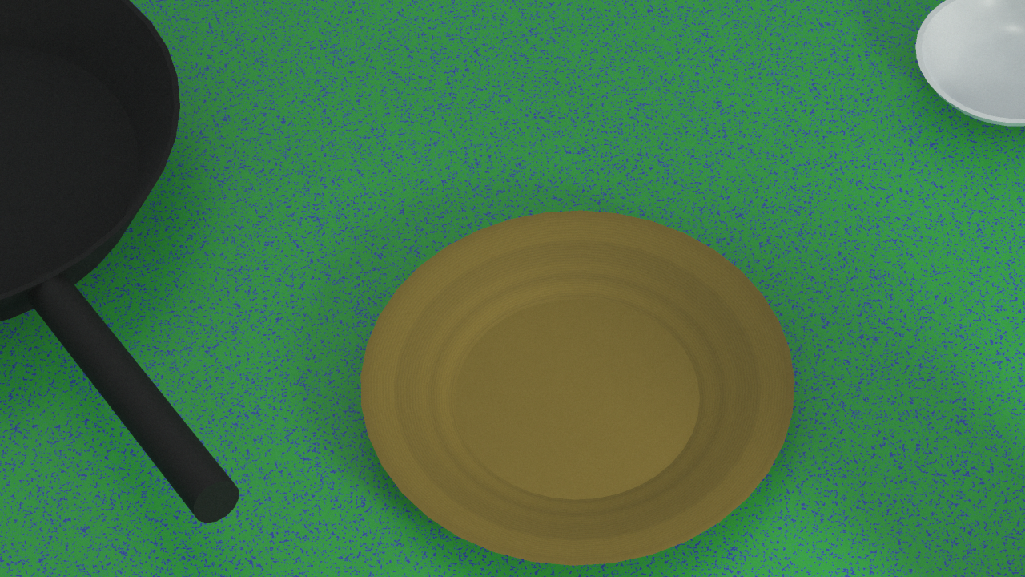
1. Give the depth of the spot at (392,93) relative to the camera. Reply in plain English.
The spot at (392,93) sits about 1220 mm away.
2. What is the depth value of the plate at (577,388)? Reply in plain English.
I'd estimate 1097 mm.
3. How far is the spot at (610,249) from where the picture was taken? Reply in plain English.
Its depth is about 1136 mm.
4. Camera distance of the spot at (90,219)? Reply in plain English.
Somewhere near 1168 mm.
5. From this vantage point, how far off is the spot at (55,195)? Reply in plain English.
1179 mm.
6. Find the distance between the spot at (421,58) and the camera. Reply in plain English.
Around 1235 mm.
7. depth of the spot at (516,319)
Reply in plain English.
The camera is 1123 mm from the spot at (516,319).
8. camera to the spot at (617,436) distance pls
Reply in plain English.
Its depth is about 1080 mm.
